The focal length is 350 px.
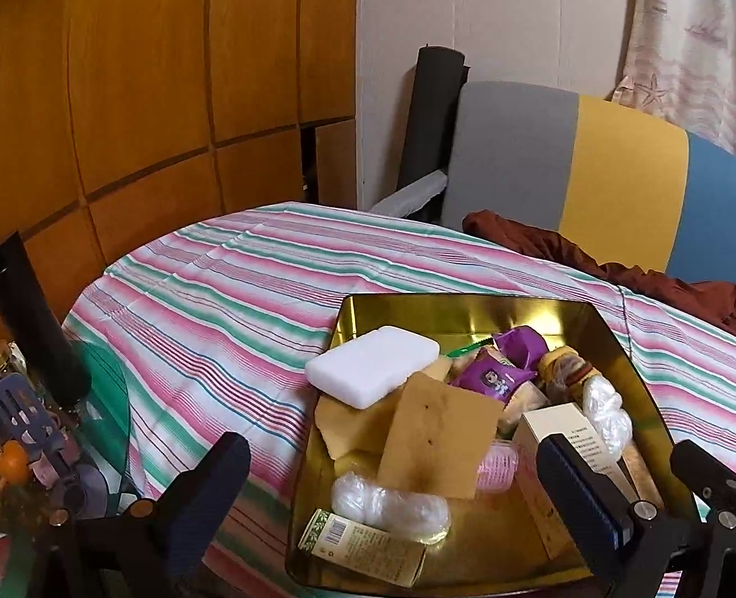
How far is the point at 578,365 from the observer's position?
24.7 centimetres

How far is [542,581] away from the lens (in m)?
0.14

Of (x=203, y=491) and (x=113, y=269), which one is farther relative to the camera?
(x=113, y=269)

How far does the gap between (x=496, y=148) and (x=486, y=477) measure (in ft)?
3.26

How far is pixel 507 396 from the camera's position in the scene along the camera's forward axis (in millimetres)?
244

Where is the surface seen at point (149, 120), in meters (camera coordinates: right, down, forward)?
(-0.501, -0.418, 0.591)

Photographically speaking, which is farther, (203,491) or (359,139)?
(359,139)

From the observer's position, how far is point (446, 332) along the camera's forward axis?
1.196ft

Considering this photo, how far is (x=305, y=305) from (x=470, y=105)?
2.960 ft

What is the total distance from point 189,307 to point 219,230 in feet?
0.96

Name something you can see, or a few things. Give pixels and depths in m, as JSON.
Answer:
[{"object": "striped cloth", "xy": [216, 289], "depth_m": 0.473}, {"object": "gold tin", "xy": [623, 363], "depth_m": 0.251}]

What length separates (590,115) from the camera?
758 mm

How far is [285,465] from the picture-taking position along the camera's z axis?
24.2cm

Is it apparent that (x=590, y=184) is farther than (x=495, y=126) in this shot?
No

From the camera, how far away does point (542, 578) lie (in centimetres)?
14.8

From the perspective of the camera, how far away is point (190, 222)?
31.72 inches

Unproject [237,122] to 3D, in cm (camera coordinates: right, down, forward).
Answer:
(-37.3, -50.4, 83.3)

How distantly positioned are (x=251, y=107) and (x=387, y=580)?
3.518 ft
